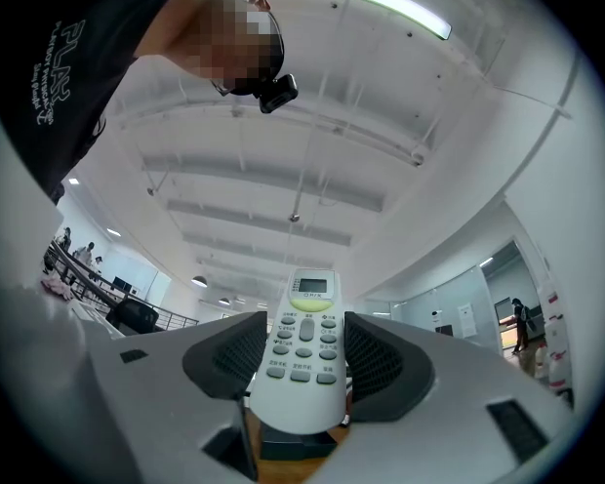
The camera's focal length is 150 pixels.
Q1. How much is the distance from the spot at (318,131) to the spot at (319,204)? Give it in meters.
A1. Around 1.52 metres.

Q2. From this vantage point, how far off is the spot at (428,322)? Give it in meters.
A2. Around 2.69 metres.

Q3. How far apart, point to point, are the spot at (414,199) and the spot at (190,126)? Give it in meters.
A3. Around 3.88 metres.

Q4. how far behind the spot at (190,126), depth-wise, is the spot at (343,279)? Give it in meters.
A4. Around 2.24 metres.

